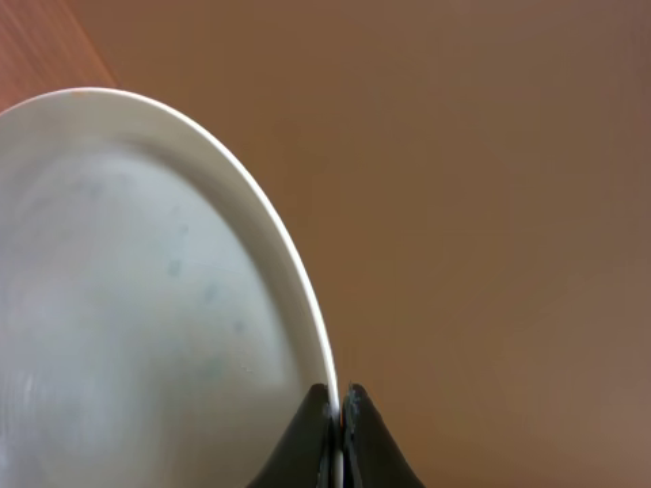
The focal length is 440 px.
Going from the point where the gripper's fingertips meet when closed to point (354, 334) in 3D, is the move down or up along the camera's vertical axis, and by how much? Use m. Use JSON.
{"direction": "down", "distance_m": 0.093}

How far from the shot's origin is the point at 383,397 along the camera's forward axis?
650 mm

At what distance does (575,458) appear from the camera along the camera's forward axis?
0.593 metres

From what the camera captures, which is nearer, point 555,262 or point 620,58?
point 620,58

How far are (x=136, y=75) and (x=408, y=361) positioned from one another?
0.521 meters

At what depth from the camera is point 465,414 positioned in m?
0.617

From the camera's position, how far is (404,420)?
65.6cm

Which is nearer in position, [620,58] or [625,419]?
[620,58]

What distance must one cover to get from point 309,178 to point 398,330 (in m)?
0.237

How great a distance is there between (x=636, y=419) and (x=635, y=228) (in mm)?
266

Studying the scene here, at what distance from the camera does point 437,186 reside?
50.5 cm

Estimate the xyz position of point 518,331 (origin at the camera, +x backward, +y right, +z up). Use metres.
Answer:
(-0.541, 0.241, -0.109)

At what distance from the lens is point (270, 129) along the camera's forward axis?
540 mm

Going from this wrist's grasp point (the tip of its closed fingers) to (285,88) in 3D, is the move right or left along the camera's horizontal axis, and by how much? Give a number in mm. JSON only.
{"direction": "left", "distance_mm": 49}

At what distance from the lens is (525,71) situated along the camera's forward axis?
0.422 metres

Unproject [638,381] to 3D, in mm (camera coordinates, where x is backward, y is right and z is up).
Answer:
(-520, 379, -167)

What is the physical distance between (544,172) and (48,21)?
0.587m

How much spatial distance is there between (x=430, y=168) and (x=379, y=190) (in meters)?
0.067

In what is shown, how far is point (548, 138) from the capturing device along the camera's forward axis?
0.440 metres

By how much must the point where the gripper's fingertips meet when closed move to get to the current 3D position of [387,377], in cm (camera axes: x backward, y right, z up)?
(-53.9, 8.7, -15.8)

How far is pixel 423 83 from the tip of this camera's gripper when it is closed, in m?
0.432

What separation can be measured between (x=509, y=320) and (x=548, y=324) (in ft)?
0.149

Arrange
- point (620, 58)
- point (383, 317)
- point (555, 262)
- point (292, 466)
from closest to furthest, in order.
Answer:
point (292, 466), point (620, 58), point (555, 262), point (383, 317)

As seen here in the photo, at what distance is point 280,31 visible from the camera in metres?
0.491

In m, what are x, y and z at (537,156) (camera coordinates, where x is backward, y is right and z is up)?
(-0.451, 0.222, 0.091)

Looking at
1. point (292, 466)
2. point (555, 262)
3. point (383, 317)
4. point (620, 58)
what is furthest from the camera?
point (383, 317)

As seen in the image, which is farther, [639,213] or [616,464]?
[616,464]
